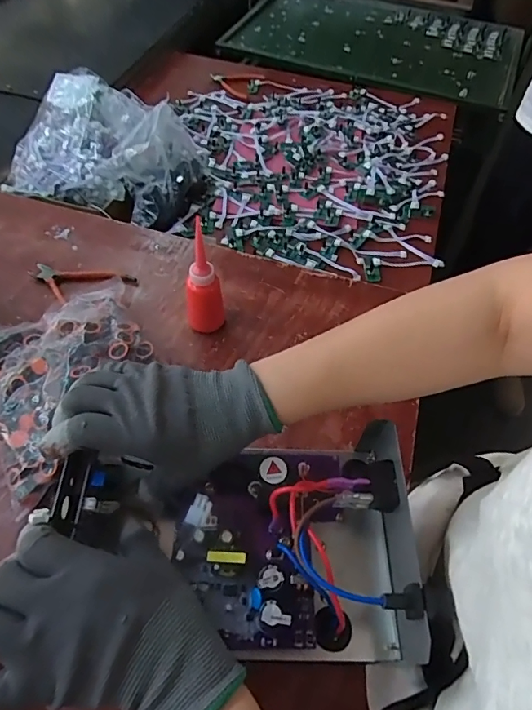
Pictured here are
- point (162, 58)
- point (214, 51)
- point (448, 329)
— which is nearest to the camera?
point (448, 329)

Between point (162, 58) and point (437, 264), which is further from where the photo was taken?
point (162, 58)

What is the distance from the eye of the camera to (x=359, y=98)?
3.779 feet

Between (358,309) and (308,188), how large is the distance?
390mm

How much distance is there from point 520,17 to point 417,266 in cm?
118.8

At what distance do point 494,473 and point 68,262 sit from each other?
617 mm

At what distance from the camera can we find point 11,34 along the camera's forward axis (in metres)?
1.150

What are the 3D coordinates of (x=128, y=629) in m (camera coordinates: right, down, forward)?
(-0.074, 0.148, 0.244)

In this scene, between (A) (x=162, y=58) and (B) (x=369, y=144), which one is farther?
(A) (x=162, y=58)

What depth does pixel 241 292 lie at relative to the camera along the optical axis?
0.654m

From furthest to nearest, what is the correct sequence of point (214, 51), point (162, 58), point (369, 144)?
point (214, 51), point (162, 58), point (369, 144)

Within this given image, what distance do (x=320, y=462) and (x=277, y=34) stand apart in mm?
1459

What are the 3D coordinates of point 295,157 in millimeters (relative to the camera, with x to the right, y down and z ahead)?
(63, -422, 965)

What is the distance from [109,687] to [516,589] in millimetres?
211

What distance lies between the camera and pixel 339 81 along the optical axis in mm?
1210

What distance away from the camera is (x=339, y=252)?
0.825 meters

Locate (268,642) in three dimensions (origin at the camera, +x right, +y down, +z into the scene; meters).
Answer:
(0.001, 0.188, 0.296)

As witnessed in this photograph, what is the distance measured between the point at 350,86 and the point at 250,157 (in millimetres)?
438

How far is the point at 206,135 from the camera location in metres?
1.019

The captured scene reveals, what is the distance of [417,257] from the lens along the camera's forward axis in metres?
0.832

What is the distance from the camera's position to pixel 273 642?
0.296 metres

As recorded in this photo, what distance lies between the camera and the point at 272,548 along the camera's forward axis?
32.8cm

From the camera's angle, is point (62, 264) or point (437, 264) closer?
point (62, 264)
